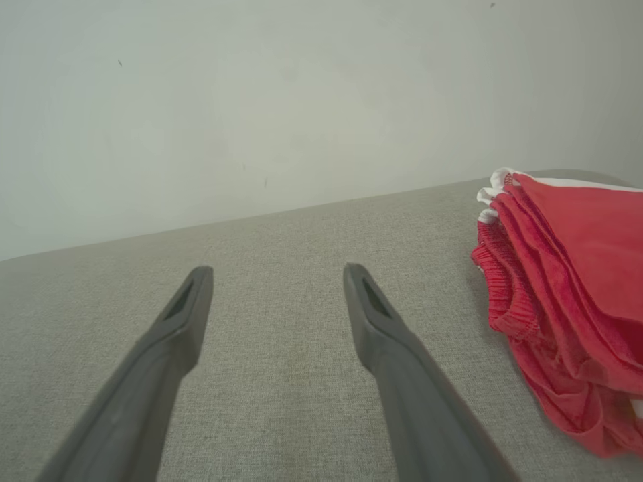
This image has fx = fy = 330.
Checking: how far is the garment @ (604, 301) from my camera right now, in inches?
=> Roughly 6.6 in.
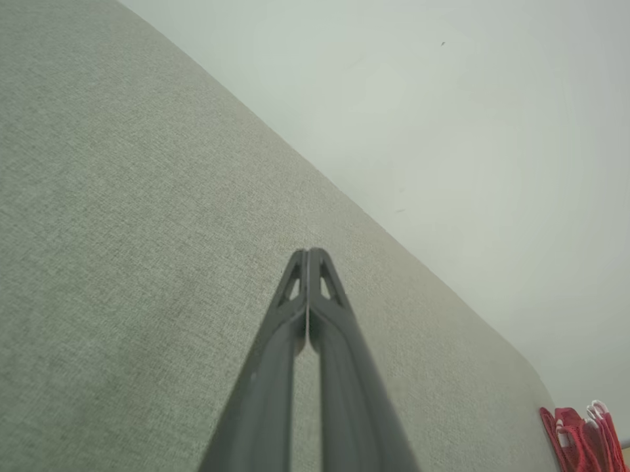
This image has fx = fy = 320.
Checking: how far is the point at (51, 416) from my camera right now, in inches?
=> Roughly 4.5 in.
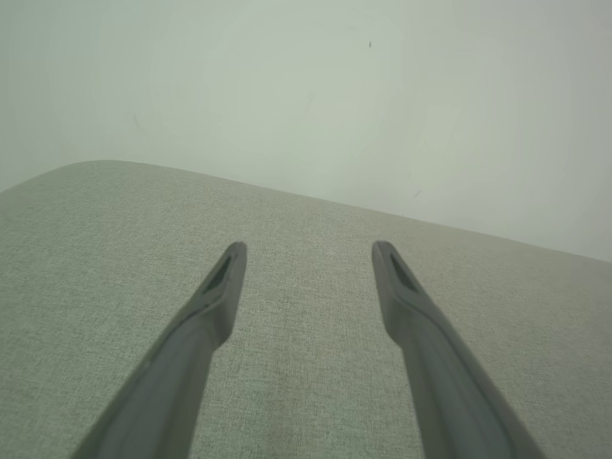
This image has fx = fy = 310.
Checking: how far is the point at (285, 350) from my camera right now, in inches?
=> Roughly 8.7 in.
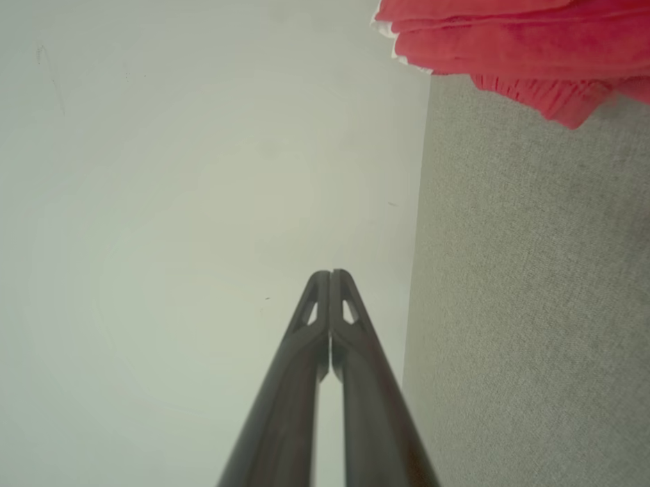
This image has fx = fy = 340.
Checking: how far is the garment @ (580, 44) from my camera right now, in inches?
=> Roughly 3.7 in.
